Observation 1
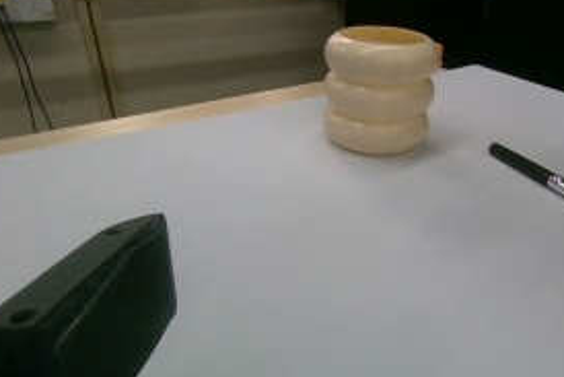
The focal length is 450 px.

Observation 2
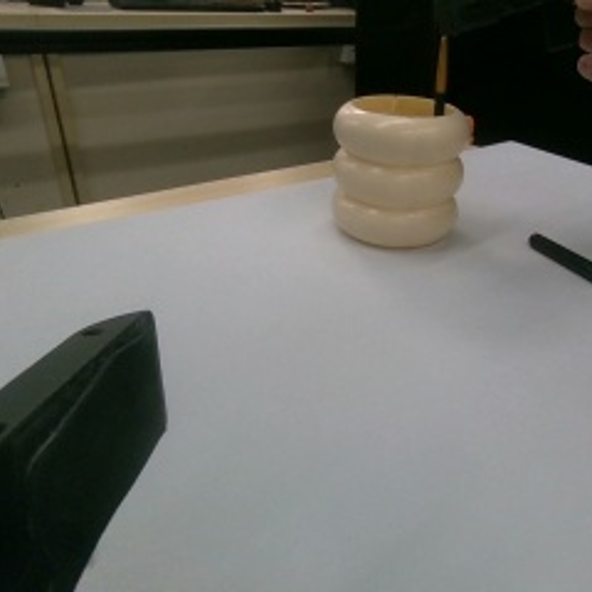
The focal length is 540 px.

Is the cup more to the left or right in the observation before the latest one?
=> right
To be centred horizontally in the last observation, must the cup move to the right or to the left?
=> left
